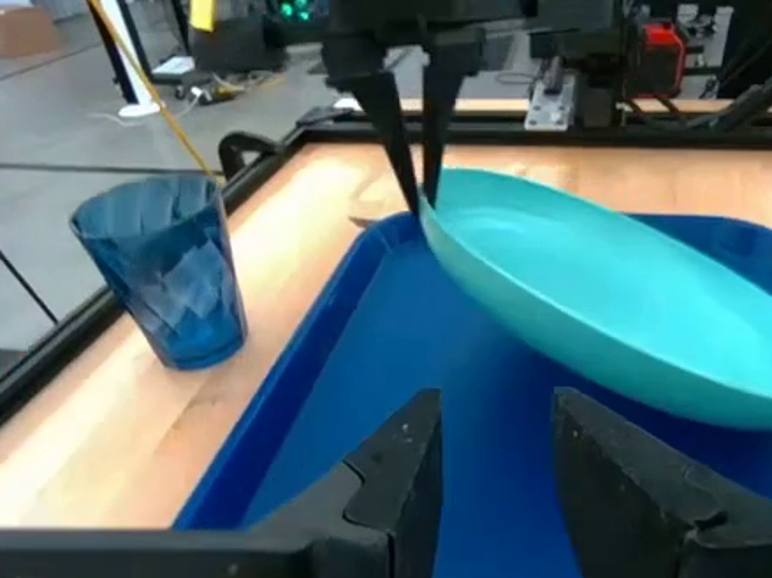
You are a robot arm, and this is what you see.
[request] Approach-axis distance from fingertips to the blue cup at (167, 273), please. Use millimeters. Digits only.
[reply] 241
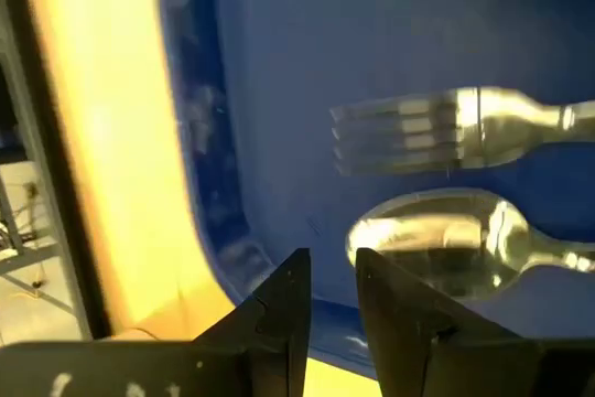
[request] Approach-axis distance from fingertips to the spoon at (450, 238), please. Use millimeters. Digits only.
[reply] 11
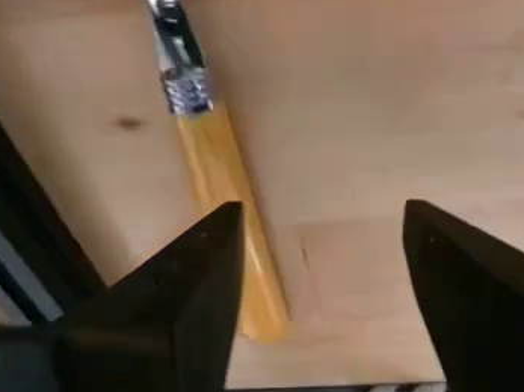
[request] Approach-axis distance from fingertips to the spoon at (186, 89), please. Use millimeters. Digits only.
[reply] 17
